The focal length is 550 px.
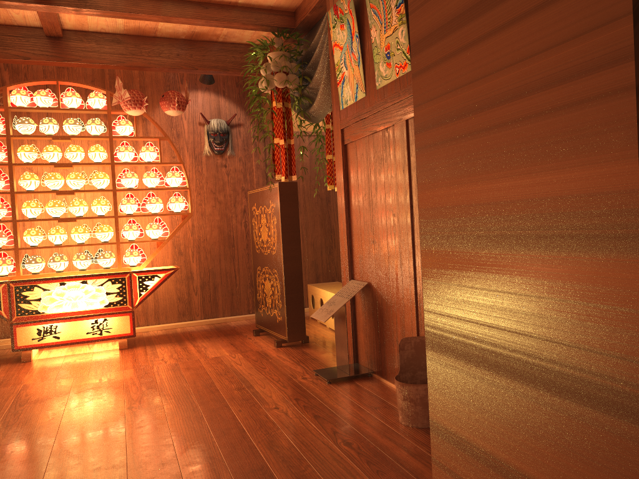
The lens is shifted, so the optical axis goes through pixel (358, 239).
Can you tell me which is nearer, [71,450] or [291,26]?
[71,450]

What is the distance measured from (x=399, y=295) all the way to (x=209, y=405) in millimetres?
1156

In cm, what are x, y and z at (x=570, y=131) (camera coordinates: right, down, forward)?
(10, -5, 26)

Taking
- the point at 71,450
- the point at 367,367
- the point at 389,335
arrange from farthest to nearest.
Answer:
the point at 367,367 → the point at 389,335 → the point at 71,450

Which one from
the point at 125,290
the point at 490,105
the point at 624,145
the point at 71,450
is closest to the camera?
the point at 624,145

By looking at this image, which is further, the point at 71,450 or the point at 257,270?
the point at 257,270

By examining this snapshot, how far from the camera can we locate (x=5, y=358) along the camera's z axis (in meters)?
4.35

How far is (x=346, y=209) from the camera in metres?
3.47

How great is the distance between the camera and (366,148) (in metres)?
3.18

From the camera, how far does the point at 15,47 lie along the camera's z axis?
13.6 feet

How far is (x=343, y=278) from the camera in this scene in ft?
11.7

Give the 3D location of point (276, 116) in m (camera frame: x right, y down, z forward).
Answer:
(-0.60, -0.91, 4.06)

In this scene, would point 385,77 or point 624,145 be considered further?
point 385,77

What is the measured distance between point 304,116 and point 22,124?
2217 mm

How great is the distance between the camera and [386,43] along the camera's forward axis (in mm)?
2789

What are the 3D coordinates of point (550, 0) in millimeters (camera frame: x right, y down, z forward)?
(92, -115, 265)

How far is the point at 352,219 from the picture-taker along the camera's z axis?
135 inches

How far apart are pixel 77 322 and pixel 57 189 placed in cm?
108

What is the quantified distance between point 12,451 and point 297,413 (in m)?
1.25

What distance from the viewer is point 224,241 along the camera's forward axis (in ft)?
18.3

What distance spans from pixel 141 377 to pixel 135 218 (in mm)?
2133

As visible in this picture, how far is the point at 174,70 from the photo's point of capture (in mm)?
4655

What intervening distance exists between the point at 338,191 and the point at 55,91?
3134mm
